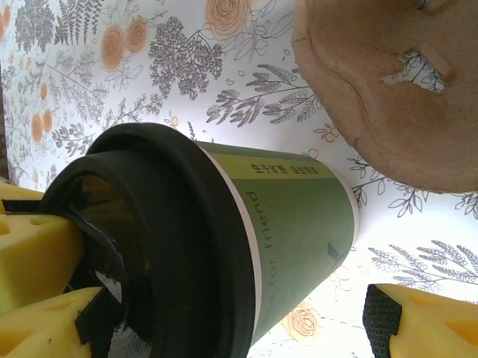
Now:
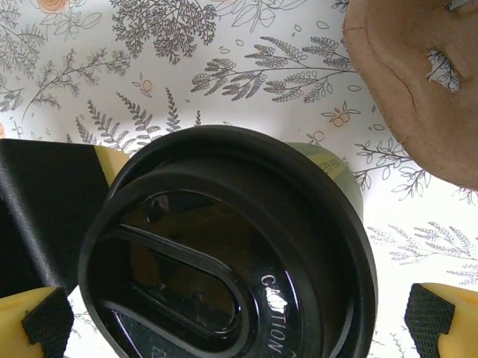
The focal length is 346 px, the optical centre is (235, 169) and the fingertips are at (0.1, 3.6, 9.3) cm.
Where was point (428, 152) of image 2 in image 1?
[379, 153]
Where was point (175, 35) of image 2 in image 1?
[193, 75]
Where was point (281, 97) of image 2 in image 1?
[278, 118]
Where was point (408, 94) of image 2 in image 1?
[356, 96]
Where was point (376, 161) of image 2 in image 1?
[369, 175]
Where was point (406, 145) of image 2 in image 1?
[356, 148]
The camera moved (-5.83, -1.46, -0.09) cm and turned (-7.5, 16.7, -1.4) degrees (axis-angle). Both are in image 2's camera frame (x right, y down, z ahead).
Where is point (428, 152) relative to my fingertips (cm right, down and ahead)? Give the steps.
In image 1: (379, 153)
Lens distortion: small
Without the rotation = (379, 153) rotated by (7.5, -16.7, 1.4) degrees = (273, 112)
Parallax in x = 273 − 428 = -155 px
Pixels from centre = 273 − 235 = 38 px
Depth = (focal length × move right − pixels from centre × move ahead) ÷ parallax = (346 × (-5.83) − 38 × (-0.09)) ÷ (-155) = (-2017.18 − (-3.42)) ÷ (-155) = -2013.76 ÷ (-155) = 13.0 cm
Right of the camera = (x − centre x) × depth ÷ focal length = (428 − 235) × 13.0 ÷ 346 = 7.3 cm
Down from the camera = (y − centre y) × depth ÷ focal length = (152 − 169) × 13.0 ÷ 346 = -0.6 cm
Offset = (right, down, depth) − fingertips = (7.3, -0.6, 13.0) − (0.1, 3.6, 9.3) = (7.2, -4.2, 3.7) cm
Would closing now pinch that exact spot? no
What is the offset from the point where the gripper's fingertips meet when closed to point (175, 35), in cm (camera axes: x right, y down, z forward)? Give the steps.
In image 1: (193, 75)
Lens distortion: small
Without the rotation = (193, 75) rotated by (7.5, -16.7, 1.4) degrees = (82, 11)
Parallax in x = 82 − 175 = -93 px
Pixels from centre = 82 − 235 = -153 px
Depth = (focal length × move right − pixels from centre × move ahead) ÷ parallax = (346 × (-5.83) − (-153) × (-0.09)) ÷ (-93) = (-2017.18 − 13.77) ÷ (-93) = -2030.95 ÷ (-93) = 21.8 cm
Right of the camera = (x − centre x) × depth ÷ focal length = (175 − 235) × 21.8 ÷ 346 = -3.8 cm
Down from the camera = (y − centre y) × depth ÷ focal length = (35 − 169) × 21.8 ÷ 346 = -8.4 cm
Offset = (right, down, depth) − fingertips = (-3.8, -8.4, 21.8) − (0.1, 3.6, 9.3) = (-3.9, -12.0, 12.5) cm
Would closing now pinch that exact spot? no
